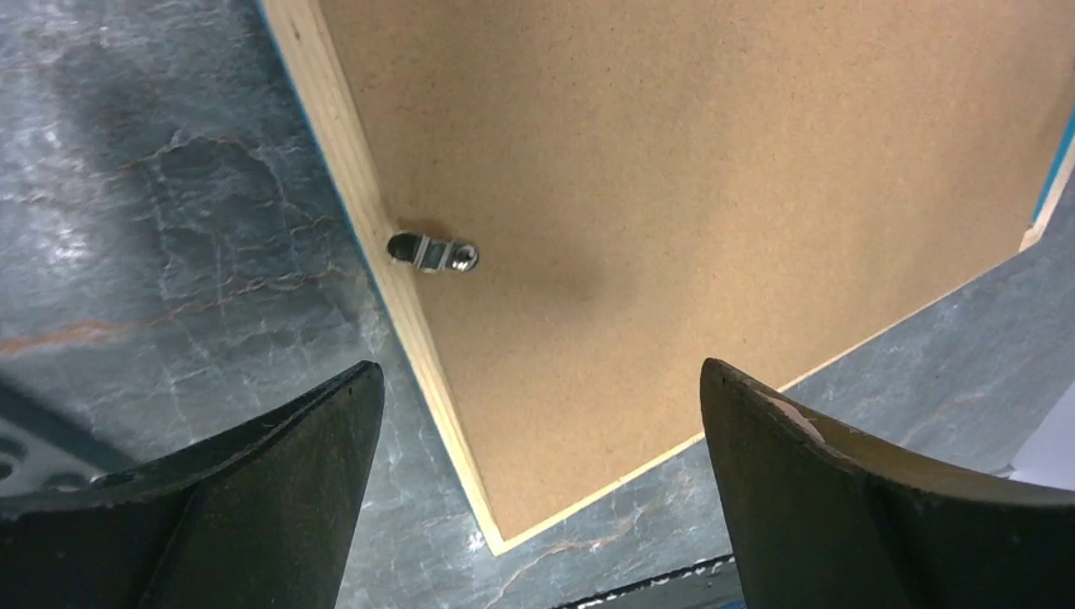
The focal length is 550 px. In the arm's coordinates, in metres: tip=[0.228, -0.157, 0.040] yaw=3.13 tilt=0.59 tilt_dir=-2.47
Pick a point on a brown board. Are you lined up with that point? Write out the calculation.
Brown board: pixel (729, 174)
Where the gripper would land: (503, 332)
Error right in the image ≈ 0.083 m
Error up in the image ≈ 0.038 m
Image right, in the arm's axes = (cos(yaw), sin(yaw)) = (cos(3.13), sin(3.13)) = (-1.000, 0.012)
Image up, in the arm's axes = (-sin(yaw), cos(yaw)) = (-0.012, -1.000)
Move = error right * image right + error up * image up = 0.083 * (-1.000, 0.012) + 0.038 * (-0.012, -1.000) = (-0.083, -0.037) m
Goal = tip + move = (0.228, -0.157) + (-0.083, -0.037) = (0.145, -0.194) m
Distance to move = sqrt((-0.083)^2 + (-0.037)^2) = 0.091 m
Lined up (within 0.02 m)? 0.091 >= 0.02, so no
